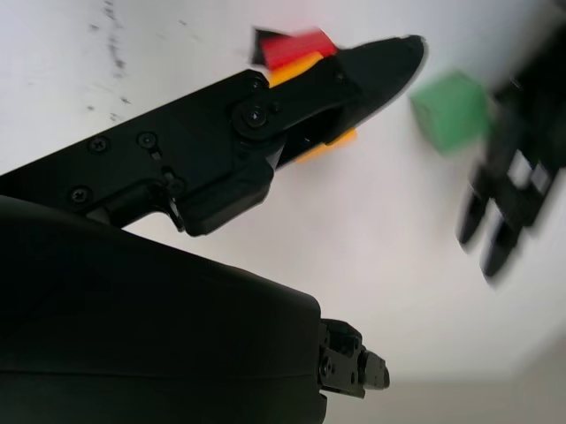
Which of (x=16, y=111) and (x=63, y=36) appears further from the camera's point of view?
(x=16, y=111)

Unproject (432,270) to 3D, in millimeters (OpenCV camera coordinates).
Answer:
(207, 84, 504)

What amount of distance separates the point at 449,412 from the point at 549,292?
0.492m

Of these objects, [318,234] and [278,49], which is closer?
[278,49]

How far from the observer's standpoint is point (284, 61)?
0.240 meters

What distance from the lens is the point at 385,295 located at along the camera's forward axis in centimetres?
52.8

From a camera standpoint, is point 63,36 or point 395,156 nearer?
point 63,36

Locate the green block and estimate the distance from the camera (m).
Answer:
(453, 110), 0.284 m

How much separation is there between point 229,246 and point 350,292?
0.203 meters

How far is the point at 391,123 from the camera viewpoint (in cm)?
33.8

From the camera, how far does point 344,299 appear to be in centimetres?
51.9

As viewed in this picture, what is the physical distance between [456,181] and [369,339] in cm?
33.8

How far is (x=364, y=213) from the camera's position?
16.19 inches

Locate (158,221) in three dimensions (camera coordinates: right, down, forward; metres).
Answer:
(-0.144, 0.009, 0.378)

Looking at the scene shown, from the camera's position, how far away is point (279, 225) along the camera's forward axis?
15.96 inches

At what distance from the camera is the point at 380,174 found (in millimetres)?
377

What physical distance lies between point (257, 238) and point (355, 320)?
251mm

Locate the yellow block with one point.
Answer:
(323, 149)

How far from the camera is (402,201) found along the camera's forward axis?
40.8 cm
